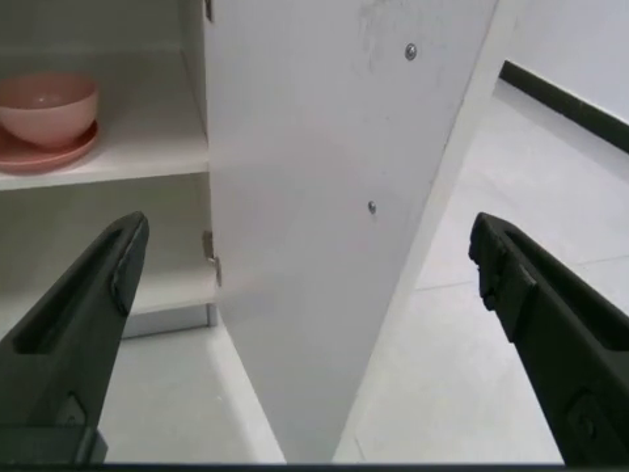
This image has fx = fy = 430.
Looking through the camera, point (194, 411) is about 726 mm away.
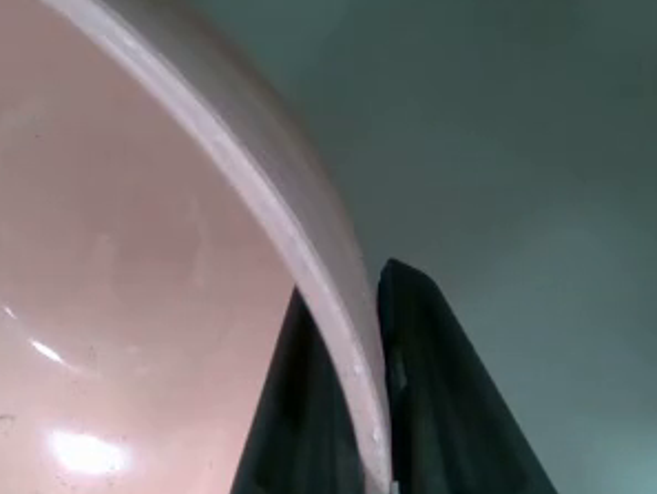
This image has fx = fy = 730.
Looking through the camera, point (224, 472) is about 137 mm away.
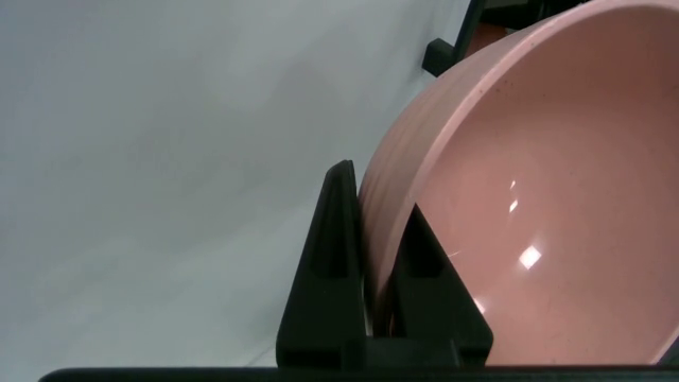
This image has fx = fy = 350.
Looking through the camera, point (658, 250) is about 138 mm away.
